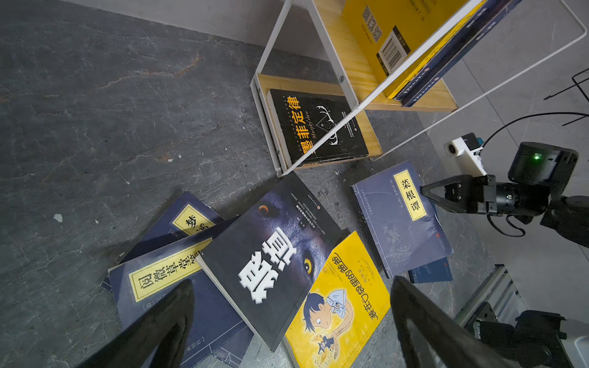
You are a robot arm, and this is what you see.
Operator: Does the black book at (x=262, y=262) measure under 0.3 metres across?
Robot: yep
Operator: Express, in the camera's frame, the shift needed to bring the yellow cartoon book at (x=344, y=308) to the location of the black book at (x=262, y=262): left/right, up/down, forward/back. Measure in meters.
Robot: 0.126 metres left, 0.092 metres up and 0.054 metres back
